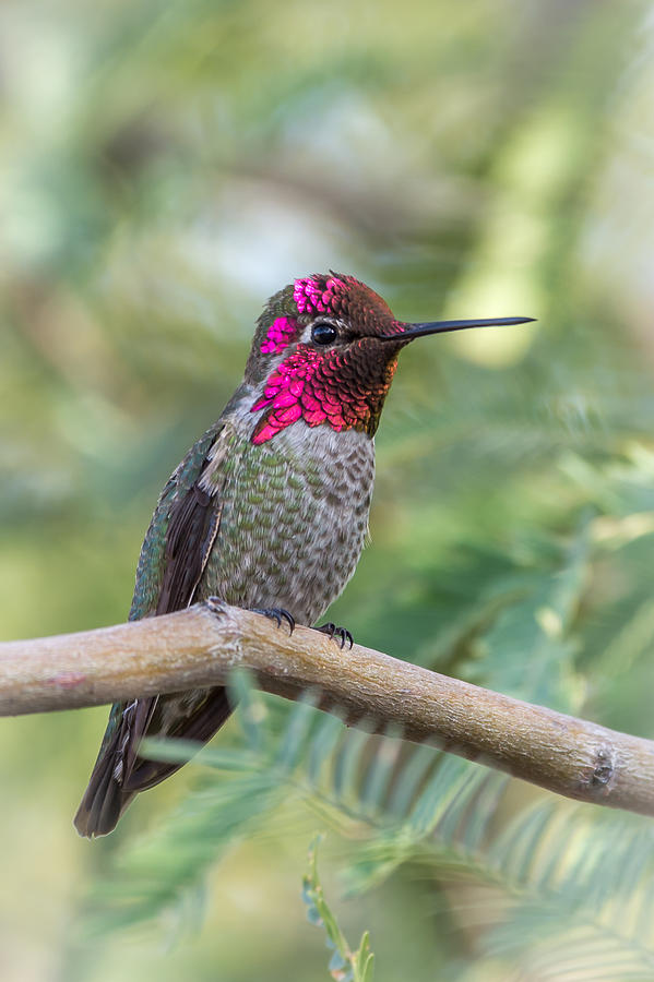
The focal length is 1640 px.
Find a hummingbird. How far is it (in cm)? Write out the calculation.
Location: (262, 503)
Endpoints: (96, 835), (371, 289)
Size in pixels = sqrt((371 - 96)^2 + (835 - 289)^2) = 611 px
Actual size ≈ 9.0 cm
Distance from the camera = focal length * actual size / size in pixels = 1640 * 9.0 / 611 = 24.2 cm
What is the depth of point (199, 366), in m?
0.307
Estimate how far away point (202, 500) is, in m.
0.240
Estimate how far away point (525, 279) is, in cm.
26.4
